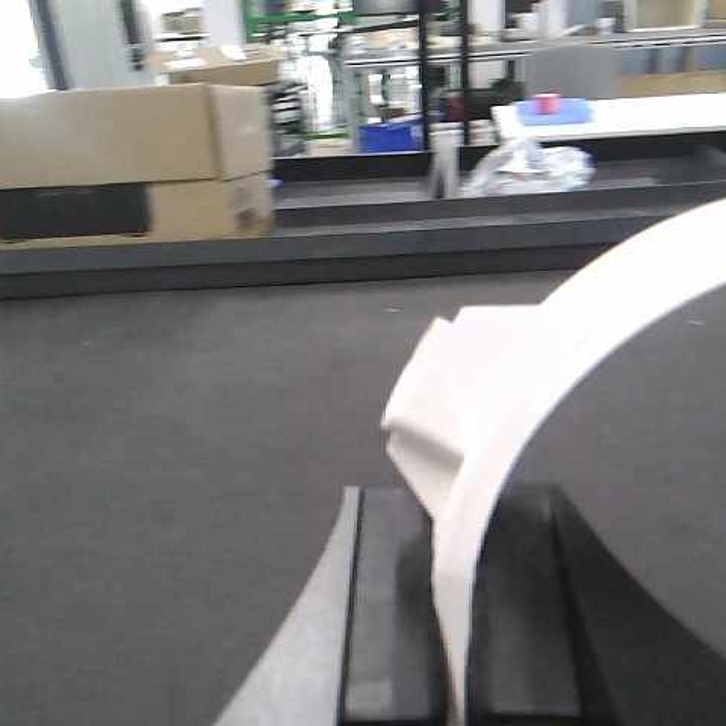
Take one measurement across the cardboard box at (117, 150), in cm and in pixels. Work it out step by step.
Physical size ~ 21.9 cm
Edge pixels: (114, 88), (122, 242)
Apparent size = sqrt((122 - 114)**2 + (242 - 88)**2) = 154 px
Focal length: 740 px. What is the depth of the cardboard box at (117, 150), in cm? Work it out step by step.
Depth = focal length * physical size / apparent size = 740 * 21.9 / 154 = 105.2 cm
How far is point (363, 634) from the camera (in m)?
0.081
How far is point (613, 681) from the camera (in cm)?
6.9
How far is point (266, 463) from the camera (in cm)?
71.7
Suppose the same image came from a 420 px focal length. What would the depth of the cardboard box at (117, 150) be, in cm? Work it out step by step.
Depth = focal length * physical size / apparent size = 420 * 21.9 / 154 = 59.7 cm
